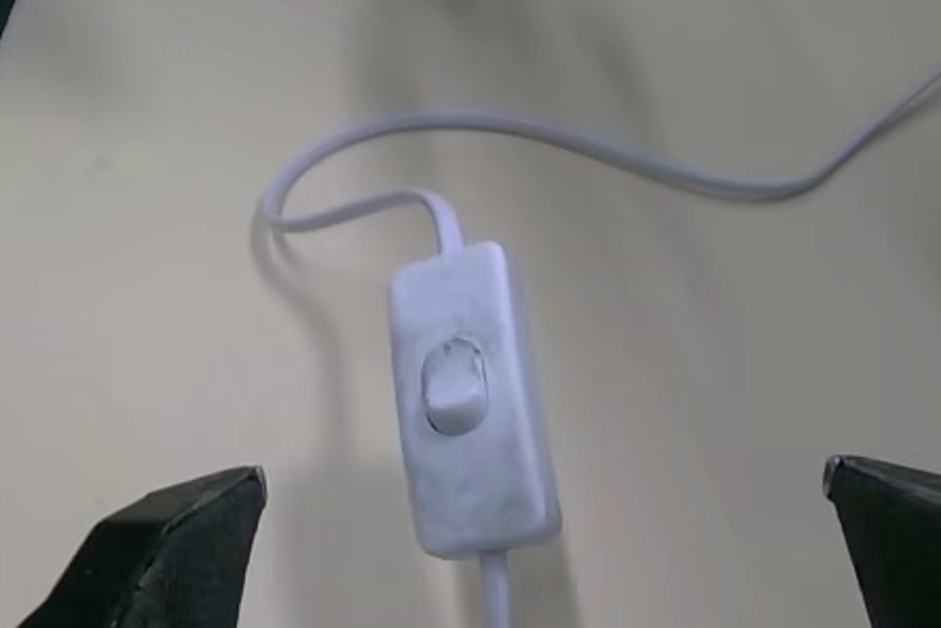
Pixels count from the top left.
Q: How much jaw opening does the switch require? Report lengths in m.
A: 0.01 m.
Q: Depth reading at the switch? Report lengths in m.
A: 0.15 m.
